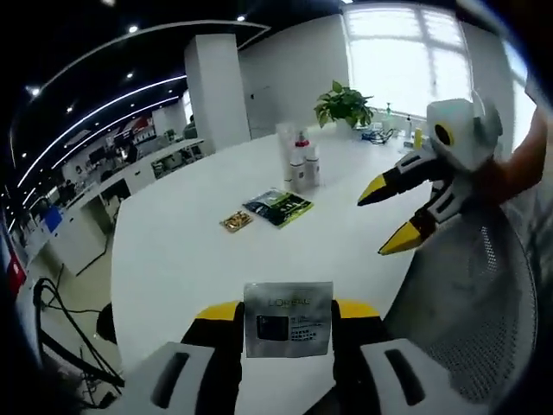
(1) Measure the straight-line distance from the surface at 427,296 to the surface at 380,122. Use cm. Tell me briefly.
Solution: Straight line: 120.6 cm.
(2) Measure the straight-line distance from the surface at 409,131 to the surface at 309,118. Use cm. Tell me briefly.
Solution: Straight line: 179.0 cm.
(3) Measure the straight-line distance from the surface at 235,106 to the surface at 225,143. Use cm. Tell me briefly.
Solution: Straight line: 62.1 cm.
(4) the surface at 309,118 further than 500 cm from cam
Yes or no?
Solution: No
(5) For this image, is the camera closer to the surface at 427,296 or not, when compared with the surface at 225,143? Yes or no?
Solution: Yes
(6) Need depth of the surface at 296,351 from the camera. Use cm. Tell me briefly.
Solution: Maybe 8.7 cm.
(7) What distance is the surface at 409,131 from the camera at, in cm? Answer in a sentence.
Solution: The surface at 409,131 sits about 107.7 cm away.
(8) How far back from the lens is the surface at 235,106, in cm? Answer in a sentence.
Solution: I'd estimate 235.0 cm.
